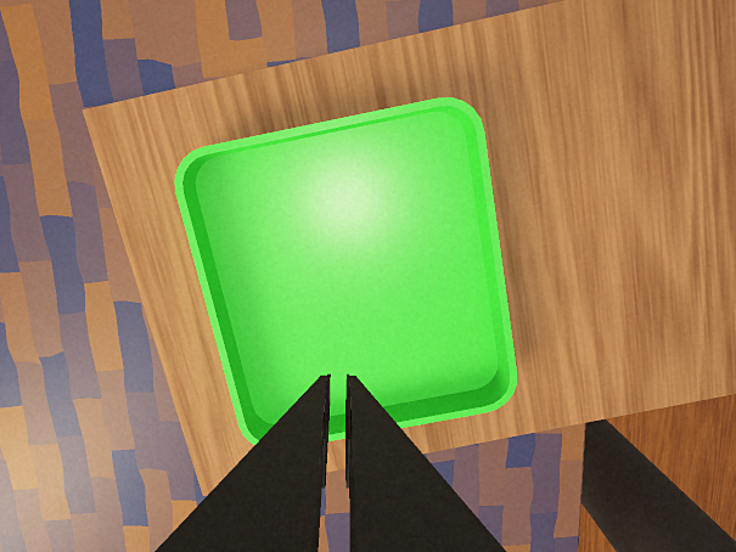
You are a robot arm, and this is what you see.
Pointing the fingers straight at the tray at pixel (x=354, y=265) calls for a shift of 0.9 cm to the right and 1.2 cm up.
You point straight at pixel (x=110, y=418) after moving 16.4 cm to the left and 10.0 cm down.
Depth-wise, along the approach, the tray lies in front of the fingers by 14.1 cm.
